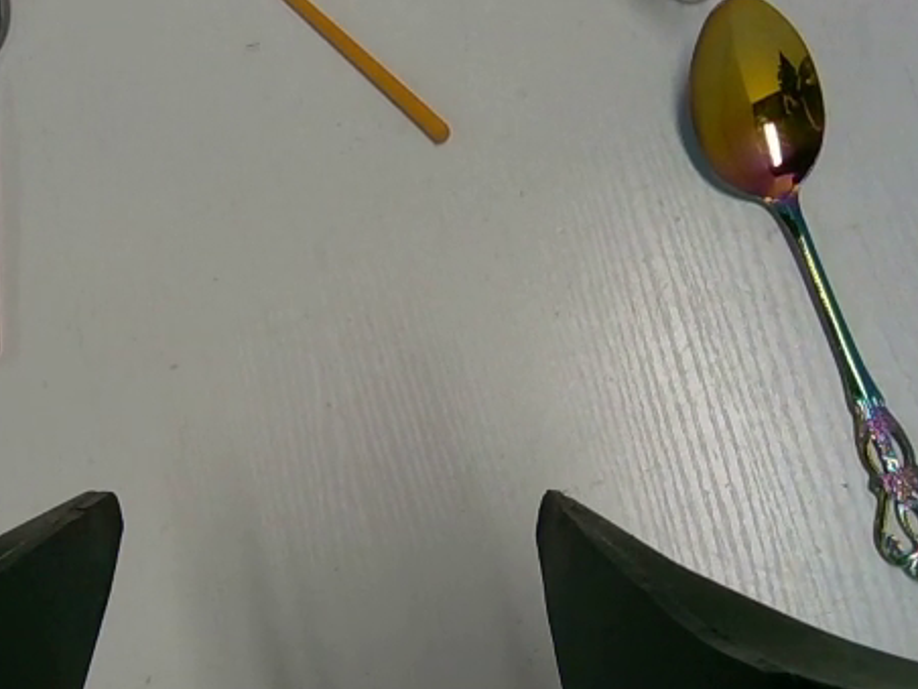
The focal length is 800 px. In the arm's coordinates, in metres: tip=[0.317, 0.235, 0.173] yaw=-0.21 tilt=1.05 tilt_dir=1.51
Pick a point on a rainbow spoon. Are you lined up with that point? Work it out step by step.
Rainbow spoon: at (780, 120)
Going straight down, the gripper lands at: (452, 527)
Offset right in the picture ≈ 0.116 m
Offset up in the picture ≈ 0.135 m
Picture right, in the arm's axes = (cos(yaw), sin(yaw)) = (cos(-0.21), sin(-0.21)) = (0.978, -0.208)
Picture up, in the arm's axes = (-sin(yaw), cos(yaw)) = (0.208, 0.978)
Move = offset right × picture right + offset up × picture up = 0.116 × (0.978, -0.208) + 0.135 × (0.208, 0.978) = (0.142, 0.108) m
Target = tip + move = (0.317, 0.235) + (0.142, 0.108) = (0.459, 0.343) m
Distance to move = √(0.142² + 0.108²) = 0.178 m
Lined up (within 0.02 m)? 0.178 ≥ 0.02, so no
